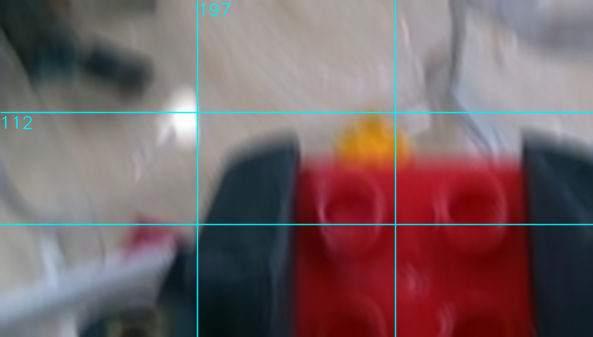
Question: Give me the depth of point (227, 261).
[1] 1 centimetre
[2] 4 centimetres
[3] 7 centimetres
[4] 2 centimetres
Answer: 3

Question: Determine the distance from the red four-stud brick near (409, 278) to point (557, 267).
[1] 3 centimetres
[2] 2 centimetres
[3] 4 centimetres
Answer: 2

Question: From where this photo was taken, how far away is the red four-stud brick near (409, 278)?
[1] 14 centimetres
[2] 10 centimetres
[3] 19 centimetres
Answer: 2

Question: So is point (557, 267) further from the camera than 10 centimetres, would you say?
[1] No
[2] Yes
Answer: 1

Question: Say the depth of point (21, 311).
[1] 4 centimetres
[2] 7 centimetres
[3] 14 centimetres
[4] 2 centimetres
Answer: 3

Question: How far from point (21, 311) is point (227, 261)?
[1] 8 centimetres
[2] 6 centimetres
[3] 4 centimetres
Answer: 1

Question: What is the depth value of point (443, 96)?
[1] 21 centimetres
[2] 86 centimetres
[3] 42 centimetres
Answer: 3

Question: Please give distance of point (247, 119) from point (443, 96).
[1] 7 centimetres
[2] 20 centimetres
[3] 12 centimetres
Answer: 3

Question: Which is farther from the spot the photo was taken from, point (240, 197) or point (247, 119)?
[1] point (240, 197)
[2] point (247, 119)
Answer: 2

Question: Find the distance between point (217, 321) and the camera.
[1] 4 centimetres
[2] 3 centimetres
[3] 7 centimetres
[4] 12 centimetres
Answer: 3

